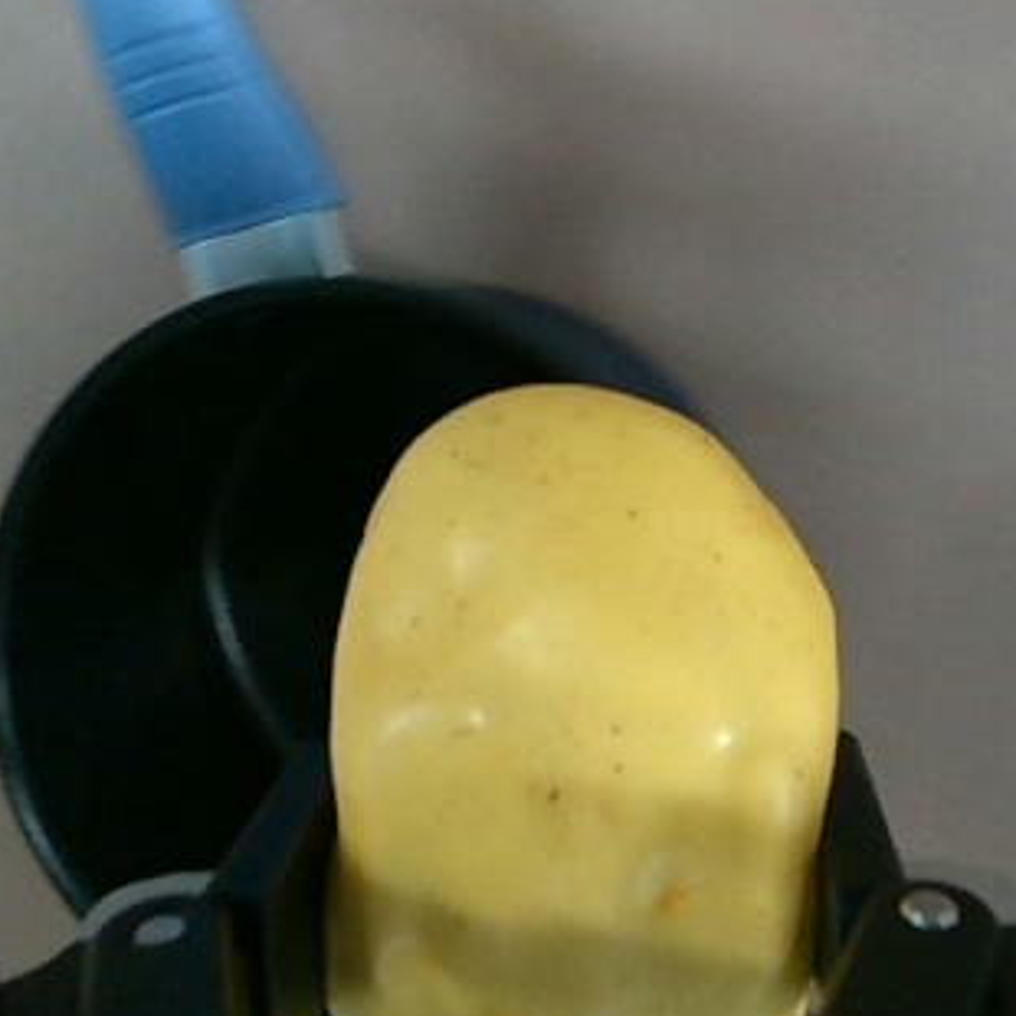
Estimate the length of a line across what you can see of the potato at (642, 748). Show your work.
Actual span ≈ 5.2 cm
Edge pixels: (329, 748), (834, 748)
Span in pixels = 834 − 329 = 505 px
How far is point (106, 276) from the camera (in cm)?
35.6
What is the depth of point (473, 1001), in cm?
12.1
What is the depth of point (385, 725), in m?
0.12
